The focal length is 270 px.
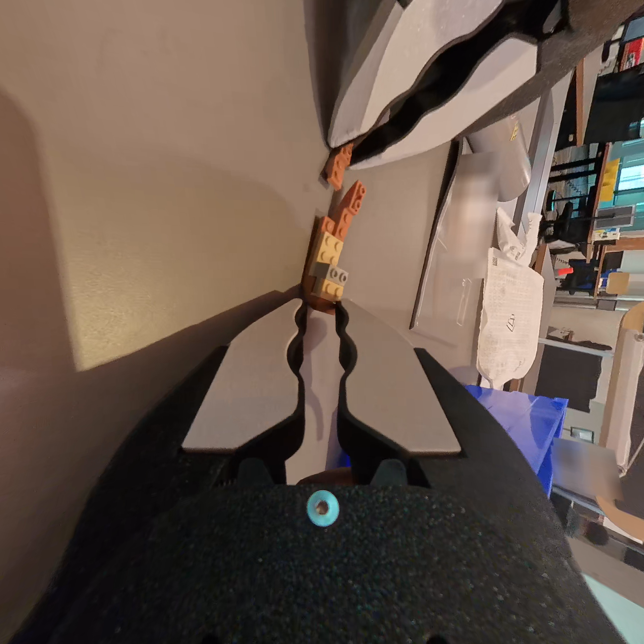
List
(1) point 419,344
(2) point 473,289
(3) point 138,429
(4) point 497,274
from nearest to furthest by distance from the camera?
(3) point 138,429 < (1) point 419,344 < (2) point 473,289 < (4) point 497,274

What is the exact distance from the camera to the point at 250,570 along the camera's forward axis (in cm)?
4.2

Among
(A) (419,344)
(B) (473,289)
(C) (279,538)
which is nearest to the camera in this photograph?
(C) (279,538)

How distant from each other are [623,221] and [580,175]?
1.06 m

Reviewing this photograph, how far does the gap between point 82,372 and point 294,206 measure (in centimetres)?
11.0

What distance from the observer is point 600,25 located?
0.11 metres

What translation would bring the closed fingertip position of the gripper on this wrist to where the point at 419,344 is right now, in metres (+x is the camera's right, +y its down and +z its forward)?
(0.093, 0.031, 0.113)

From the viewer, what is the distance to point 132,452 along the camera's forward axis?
0.06 m

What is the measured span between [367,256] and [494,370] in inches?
12.59

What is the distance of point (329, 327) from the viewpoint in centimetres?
16.7

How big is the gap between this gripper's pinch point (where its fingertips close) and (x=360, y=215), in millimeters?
70

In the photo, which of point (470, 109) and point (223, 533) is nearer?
point (223, 533)

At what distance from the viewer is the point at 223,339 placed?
0.12m

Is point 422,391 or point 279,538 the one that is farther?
point 422,391

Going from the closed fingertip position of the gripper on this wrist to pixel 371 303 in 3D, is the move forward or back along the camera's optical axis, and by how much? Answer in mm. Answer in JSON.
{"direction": "forward", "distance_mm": 51}

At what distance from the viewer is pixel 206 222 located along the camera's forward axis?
0.11 m

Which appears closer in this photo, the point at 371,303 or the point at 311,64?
the point at 311,64

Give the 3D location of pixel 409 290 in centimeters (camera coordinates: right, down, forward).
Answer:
(7.4, -2.6, 22.9)

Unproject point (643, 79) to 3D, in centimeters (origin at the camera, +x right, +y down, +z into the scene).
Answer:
(263.1, -198.8, 221.3)

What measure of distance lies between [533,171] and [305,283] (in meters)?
0.56

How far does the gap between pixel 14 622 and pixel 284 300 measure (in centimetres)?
14.2

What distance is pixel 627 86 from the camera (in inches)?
88.50

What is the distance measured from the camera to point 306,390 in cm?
16.1

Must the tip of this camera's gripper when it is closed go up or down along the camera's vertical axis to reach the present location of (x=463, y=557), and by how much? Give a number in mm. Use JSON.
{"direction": "down", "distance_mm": 48}

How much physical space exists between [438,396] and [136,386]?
0.342 feet

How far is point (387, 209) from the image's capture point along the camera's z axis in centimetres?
19.3

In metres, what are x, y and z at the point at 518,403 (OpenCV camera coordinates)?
(0.209, 0.087, 0.287)
